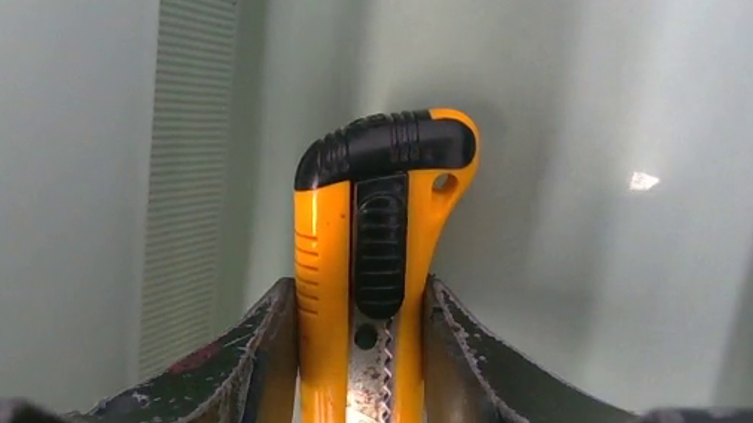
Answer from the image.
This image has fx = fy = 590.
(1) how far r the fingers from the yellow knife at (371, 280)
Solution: around 2.5 cm
